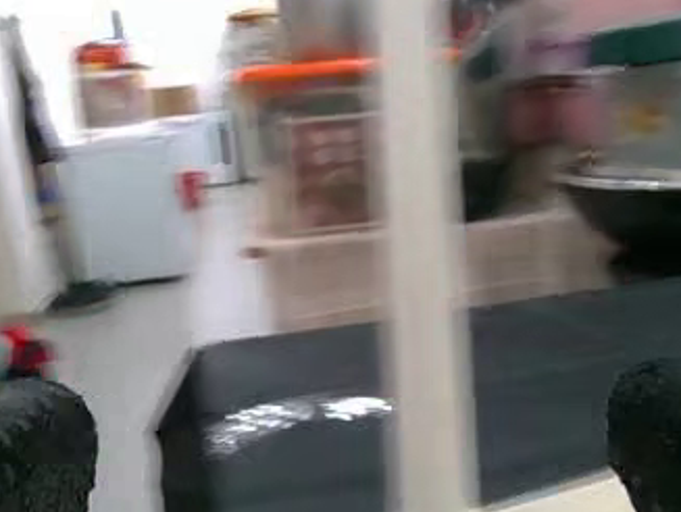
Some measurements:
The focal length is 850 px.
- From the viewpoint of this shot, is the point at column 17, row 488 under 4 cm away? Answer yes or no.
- no
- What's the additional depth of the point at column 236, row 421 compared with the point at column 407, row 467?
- 26.3 cm
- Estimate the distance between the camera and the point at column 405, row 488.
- 40.5 cm
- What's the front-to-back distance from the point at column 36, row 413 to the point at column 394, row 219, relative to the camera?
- 30.2 cm
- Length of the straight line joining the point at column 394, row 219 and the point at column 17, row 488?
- 31.6 cm
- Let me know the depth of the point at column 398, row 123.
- 37.6 cm
